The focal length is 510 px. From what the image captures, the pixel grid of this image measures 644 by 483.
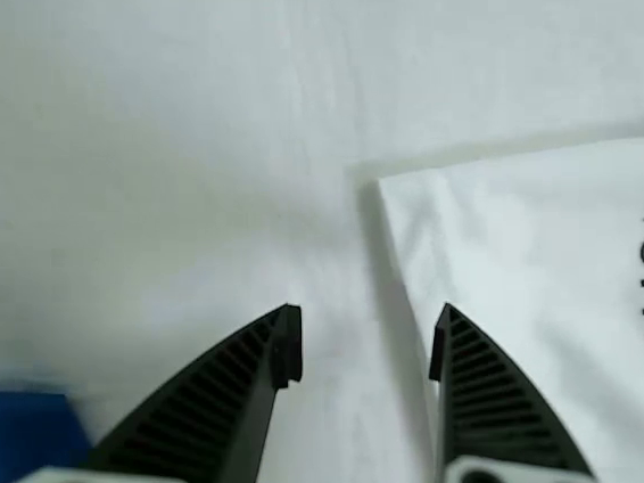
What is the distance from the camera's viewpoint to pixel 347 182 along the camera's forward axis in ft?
0.478

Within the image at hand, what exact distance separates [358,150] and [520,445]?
8.6 cm

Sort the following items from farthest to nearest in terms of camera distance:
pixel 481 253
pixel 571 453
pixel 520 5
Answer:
pixel 481 253, pixel 520 5, pixel 571 453

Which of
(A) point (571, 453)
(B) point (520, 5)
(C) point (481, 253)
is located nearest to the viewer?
(A) point (571, 453)

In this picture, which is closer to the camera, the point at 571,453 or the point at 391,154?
the point at 571,453

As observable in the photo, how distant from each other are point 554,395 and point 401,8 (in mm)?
125

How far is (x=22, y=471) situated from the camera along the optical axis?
0.171 m

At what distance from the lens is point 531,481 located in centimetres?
7.5

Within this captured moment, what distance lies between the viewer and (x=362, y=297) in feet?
0.515

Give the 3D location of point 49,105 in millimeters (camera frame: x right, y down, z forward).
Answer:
(-75, -37, 143)

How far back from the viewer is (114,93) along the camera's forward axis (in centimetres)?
14.1

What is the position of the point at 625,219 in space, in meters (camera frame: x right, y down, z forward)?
(0.085, -0.006, 0.145)

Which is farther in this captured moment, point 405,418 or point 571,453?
point 405,418

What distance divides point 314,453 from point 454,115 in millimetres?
120

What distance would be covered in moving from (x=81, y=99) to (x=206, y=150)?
36mm

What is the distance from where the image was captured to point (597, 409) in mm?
164

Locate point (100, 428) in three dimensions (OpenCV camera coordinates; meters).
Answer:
(-0.077, 0.065, 0.178)

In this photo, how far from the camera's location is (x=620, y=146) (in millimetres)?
139

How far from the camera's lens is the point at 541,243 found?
5.84 inches

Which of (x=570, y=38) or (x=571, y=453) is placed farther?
(x=570, y=38)

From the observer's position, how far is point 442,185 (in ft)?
0.474

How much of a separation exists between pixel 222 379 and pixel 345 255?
60 mm

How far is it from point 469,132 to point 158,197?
89 millimetres
